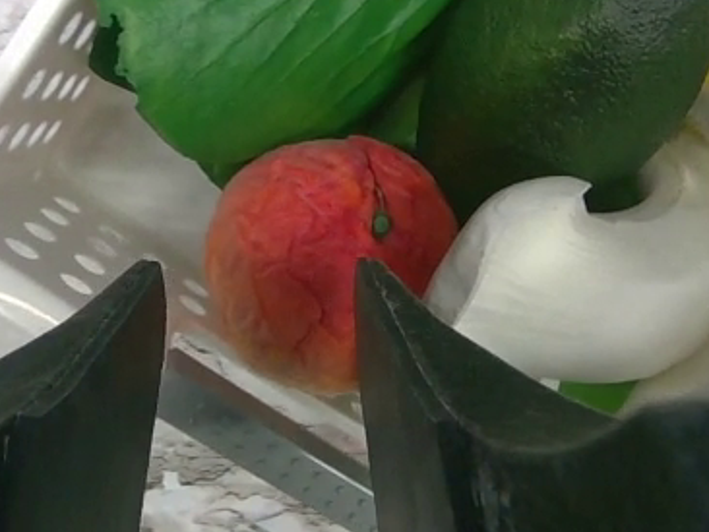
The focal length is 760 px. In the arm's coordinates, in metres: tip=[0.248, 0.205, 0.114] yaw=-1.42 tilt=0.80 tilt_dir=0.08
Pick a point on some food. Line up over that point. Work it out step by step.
Food: at (314, 206)
Going straight down, the gripper lands at: (254, 262)
Gap right in the picture ≈ 0.014 m
Gap up in the picture ≈ 0.012 m
Picture right, in the arm's axes = (cos(yaw), sin(yaw)) = (cos(-1.42), sin(-1.42)) = (0.150, -0.989)
Picture up, in the arm's axes = (-sin(yaw), cos(yaw)) = (0.989, 0.150)
Move = gap right × picture right + gap up × picture up = 0.014 × (0.150, -0.989) + 0.012 × (0.989, 0.150) = (0.014, -0.012) m
Target = tip + move = (0.248, 0.205) + (0.014, -0.012) = (0.262, 0.193) m
Length of the move = √(0.014² + (-0.012)²) = 0.018 m
Lined up already (within 0.02 m)? 0.018 < 0.02, so yes
